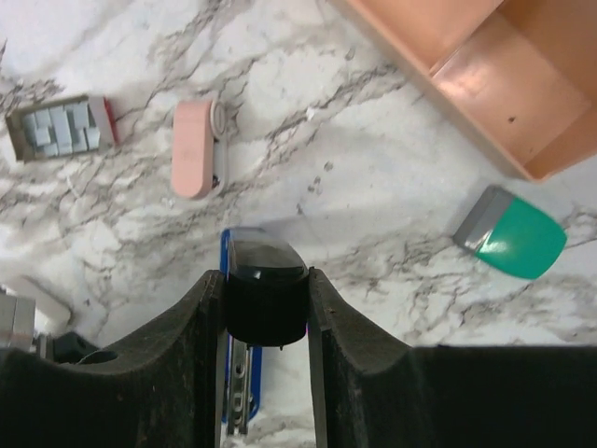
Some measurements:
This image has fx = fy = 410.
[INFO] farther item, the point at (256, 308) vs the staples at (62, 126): staples at (62, 126)
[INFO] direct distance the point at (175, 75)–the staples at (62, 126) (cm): 9.3
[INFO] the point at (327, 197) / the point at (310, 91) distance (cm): 7.1
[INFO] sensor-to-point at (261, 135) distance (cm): 27.8
